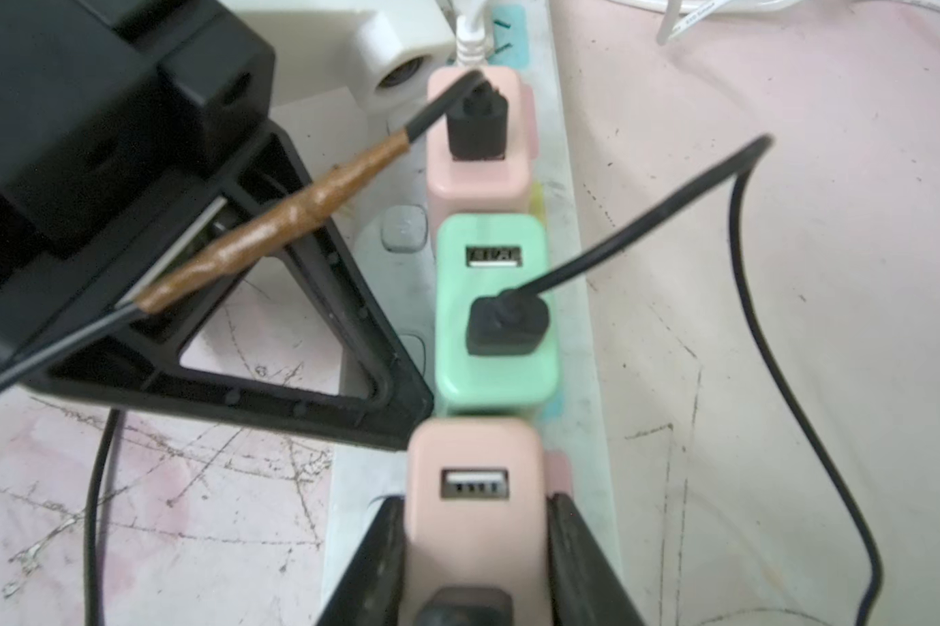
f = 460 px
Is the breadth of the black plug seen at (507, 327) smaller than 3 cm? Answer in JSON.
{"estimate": true}
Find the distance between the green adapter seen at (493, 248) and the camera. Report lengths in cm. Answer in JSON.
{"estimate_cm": 10.2}
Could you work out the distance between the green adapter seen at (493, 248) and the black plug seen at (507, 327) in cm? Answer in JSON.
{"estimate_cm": 2.1}
